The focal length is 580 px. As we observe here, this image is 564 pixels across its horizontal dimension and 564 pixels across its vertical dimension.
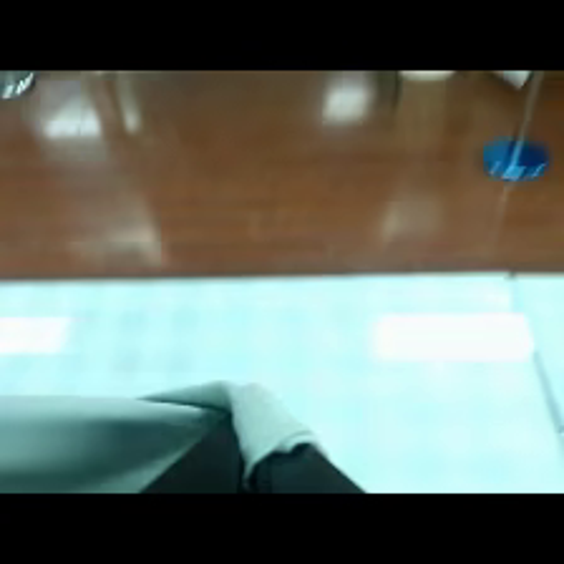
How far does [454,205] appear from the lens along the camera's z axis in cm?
78.0

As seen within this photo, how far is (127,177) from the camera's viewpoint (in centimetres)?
86.9

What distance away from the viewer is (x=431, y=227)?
761 millimetres

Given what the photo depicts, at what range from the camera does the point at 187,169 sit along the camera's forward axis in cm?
86.8

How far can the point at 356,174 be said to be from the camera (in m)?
0.830
